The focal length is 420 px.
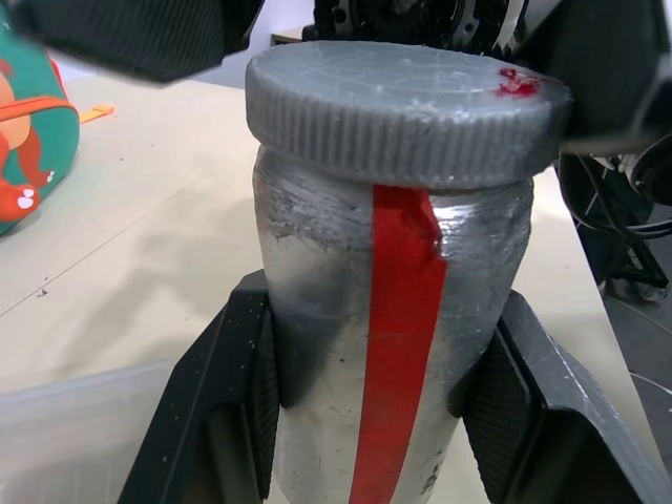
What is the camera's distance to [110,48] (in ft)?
0.238

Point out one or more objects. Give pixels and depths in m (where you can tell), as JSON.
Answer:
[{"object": "box", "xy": [74, 442]}, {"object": "jar", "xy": [389, 348], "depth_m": 0.062}]

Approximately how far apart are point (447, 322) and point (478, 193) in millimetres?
19

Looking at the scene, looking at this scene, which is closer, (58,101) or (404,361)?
(404,361)

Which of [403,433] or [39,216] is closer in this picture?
[403,433]

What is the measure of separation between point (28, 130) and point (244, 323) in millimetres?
340

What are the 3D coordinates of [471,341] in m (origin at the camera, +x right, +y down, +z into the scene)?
(0.021, 0.014, 0.065)

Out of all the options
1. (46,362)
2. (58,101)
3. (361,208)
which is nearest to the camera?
(361,208)

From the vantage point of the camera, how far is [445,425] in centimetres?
7.8

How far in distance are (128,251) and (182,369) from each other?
30.4cm

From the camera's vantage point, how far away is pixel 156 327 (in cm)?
26.7

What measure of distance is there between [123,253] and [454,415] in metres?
0.318

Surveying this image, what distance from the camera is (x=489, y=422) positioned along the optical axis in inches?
2.70

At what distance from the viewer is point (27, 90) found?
0.316 metres

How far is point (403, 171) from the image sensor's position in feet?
0.168

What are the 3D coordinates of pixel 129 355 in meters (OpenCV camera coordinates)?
(-0.124, 0.061, 0.247)

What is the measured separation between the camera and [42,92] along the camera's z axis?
1.077 feet

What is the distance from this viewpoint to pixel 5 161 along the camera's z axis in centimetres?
29.1
